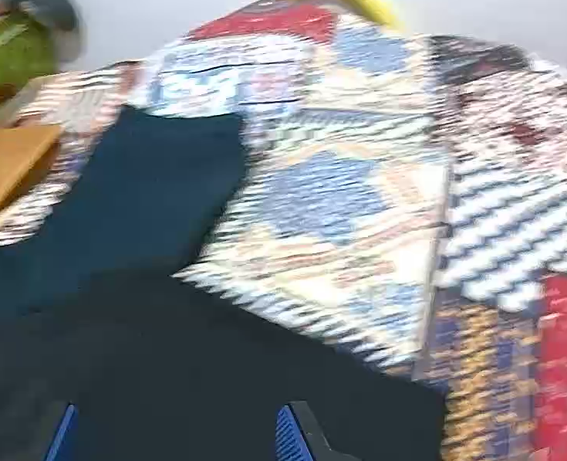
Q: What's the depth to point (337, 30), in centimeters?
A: 69.0 centimeters.
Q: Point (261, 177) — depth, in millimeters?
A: 472 millimeters.
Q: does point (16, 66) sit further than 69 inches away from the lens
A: No.
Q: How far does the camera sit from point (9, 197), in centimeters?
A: 64.1 centimeters.
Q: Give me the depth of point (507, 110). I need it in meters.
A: 0.498 meters.
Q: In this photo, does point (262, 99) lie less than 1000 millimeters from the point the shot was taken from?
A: Yes.
